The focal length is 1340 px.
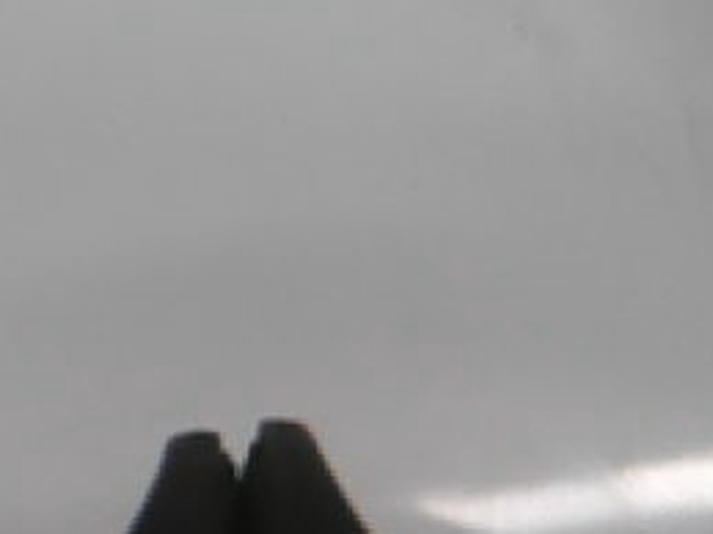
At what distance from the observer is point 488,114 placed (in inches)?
11.42

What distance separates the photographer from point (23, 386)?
284 mm

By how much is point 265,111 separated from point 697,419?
0.11 metres

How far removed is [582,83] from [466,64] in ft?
0.08

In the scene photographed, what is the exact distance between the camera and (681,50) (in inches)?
11.44

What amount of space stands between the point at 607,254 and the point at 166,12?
0.358ft

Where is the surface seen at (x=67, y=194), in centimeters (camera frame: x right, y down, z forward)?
(-6.3, -1.6, 29.0)

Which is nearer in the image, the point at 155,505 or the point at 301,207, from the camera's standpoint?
the point at 155,505

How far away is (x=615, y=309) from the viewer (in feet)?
0.93

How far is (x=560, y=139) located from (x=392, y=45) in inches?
1.63

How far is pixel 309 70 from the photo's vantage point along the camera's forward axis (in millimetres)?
293

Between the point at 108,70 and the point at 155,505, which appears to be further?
the point at 108,70

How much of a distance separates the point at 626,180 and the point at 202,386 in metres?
0.10

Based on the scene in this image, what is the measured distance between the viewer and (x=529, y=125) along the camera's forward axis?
0.29 m

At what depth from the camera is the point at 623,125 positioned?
0.29 meters

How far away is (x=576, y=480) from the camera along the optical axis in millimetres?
278

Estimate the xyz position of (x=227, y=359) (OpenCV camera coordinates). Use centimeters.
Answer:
(-2.7, 1.9, 28.4)

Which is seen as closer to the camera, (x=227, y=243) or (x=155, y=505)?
(x=155, y=505)

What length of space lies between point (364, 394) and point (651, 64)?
93 millimetres

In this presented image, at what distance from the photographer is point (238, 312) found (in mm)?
285

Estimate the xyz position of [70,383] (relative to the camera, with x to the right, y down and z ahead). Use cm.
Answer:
(-6.0, 2.5, 28.4)
